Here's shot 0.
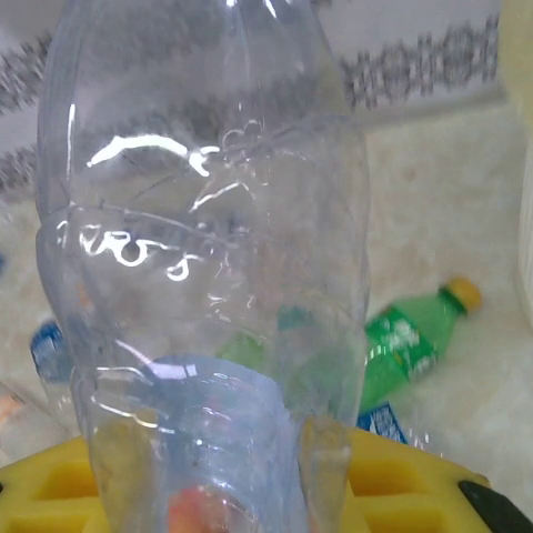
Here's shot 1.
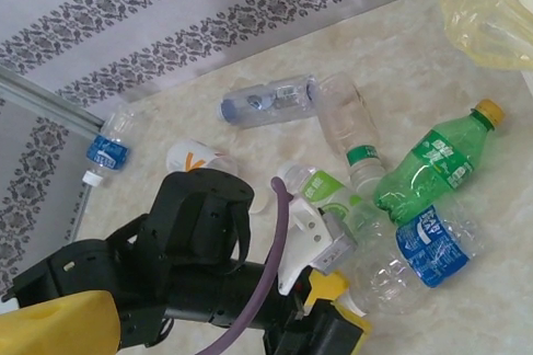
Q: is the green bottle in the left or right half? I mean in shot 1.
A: Right
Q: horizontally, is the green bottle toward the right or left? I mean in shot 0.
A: Right
